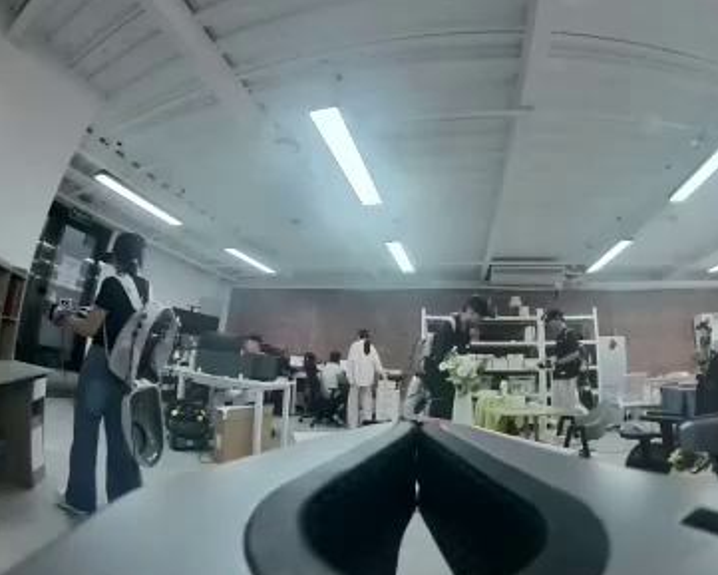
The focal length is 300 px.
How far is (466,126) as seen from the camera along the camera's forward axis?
2.150 meters

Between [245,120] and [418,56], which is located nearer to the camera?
[418,56]

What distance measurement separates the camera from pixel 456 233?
407.9 centimetres

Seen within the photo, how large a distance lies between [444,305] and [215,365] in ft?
11.949

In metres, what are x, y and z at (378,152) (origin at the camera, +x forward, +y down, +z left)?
(2.625, -1.250, -0.159)

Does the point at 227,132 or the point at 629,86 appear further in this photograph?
the point at 227,132

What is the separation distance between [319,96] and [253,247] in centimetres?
347.7

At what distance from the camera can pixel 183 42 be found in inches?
56.76

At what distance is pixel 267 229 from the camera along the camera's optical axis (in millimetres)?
4551

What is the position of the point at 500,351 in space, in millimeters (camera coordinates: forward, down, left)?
(4528, 1073, -2291)

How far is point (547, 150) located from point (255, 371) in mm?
3507

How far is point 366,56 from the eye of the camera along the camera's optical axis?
5.508 ft

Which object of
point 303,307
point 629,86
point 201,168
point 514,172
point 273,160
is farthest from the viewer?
point 303,307

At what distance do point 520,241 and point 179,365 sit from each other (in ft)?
15.766

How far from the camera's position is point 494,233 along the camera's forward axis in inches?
137.34

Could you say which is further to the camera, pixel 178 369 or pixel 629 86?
pixel 178 369

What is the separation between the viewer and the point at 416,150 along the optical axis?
2.536 meters

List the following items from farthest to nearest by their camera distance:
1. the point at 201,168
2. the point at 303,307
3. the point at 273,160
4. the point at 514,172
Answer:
the point at 303,307 > the point at 201,168 > the point at 273,160 > the point at 514,172

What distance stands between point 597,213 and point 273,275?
5.515 m

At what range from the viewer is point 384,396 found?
4781 millimetres

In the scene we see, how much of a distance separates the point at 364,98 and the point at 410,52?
522 mm

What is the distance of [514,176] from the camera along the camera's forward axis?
2420 millimetres

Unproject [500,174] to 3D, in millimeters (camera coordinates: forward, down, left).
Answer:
(2674, -1150, -1391)
